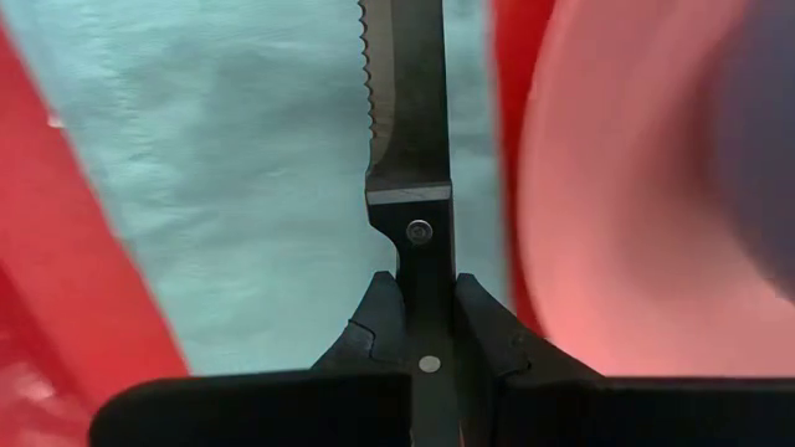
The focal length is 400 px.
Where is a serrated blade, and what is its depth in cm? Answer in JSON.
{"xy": [404, 29], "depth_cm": 8.3}
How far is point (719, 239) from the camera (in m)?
0.150
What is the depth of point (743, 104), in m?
0.132
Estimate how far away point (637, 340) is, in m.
0.157
